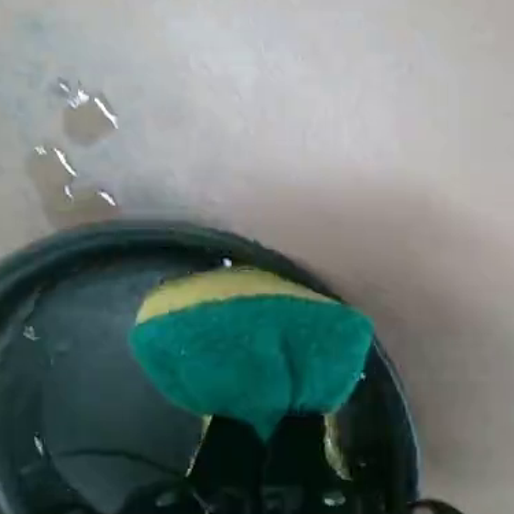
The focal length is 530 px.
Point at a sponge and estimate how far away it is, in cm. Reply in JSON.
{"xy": [254, 352], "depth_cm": 13.8}
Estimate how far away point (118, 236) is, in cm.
15.7
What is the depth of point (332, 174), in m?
0.17
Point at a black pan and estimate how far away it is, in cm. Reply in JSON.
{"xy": [91, 381], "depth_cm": 18.7}
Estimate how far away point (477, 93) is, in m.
0.16
